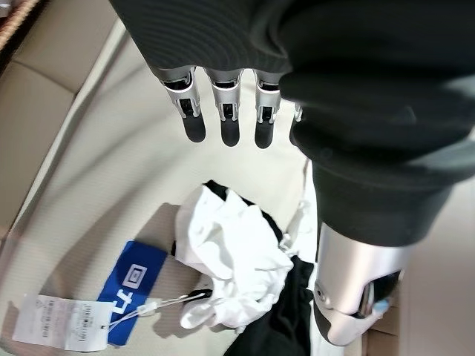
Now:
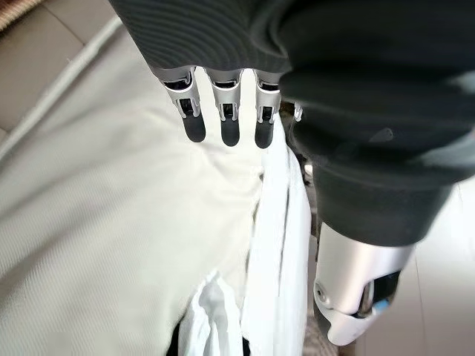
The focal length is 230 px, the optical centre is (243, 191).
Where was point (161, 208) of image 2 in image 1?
[228, 158]
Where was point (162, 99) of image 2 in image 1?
hidden
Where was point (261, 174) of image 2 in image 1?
hidden
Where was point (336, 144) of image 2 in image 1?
on the gripper
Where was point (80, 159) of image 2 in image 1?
[150, 112]
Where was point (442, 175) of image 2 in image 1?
on the gripper
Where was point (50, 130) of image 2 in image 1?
[117, 86]
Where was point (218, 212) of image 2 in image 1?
[276, 163]
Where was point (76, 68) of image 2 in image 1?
hidden
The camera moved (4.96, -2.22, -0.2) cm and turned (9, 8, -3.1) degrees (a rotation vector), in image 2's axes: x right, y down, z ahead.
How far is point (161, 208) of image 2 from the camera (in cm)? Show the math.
Match in image 1: (228, 158)
Lens distortion: small
Without the rotation = (228, 158) rotated by (-9, -8, 3.1) degrees = (196, 192)
Disparity in x = 196 - 161 = 35 px
Pixels from centre = 196 - 243 = -47 px
Depth = (focal length × move right - pixels from centre × move ahead) / disparity = (230 × 4.96 - (-47) × (-0.2)) / 35 = (1140.8 - 9.4) / 35 = 1131.4 / 35 = 32.3 cm
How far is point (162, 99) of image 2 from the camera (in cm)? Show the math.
Match in image 1: hidden, so can't triangulate
Estimated depth ≈ 36.5 cm
